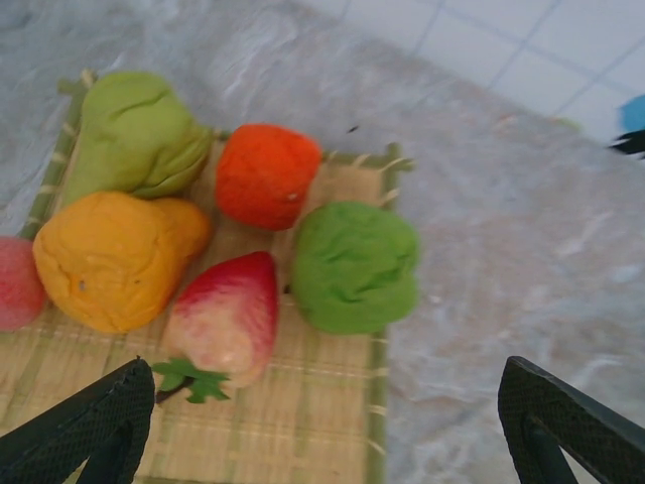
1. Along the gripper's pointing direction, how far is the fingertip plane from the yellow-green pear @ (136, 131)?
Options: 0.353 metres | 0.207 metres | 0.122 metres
0.122 metres
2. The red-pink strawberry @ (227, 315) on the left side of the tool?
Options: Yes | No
Yes
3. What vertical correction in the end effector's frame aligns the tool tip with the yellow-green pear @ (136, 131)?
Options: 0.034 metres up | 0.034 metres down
0.034 metres up
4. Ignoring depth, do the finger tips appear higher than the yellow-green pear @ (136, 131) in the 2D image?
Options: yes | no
no
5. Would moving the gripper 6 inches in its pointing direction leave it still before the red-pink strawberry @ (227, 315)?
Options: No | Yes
No
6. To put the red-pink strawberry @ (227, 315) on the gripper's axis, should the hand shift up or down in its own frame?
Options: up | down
down
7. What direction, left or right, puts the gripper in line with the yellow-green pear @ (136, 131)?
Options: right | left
left
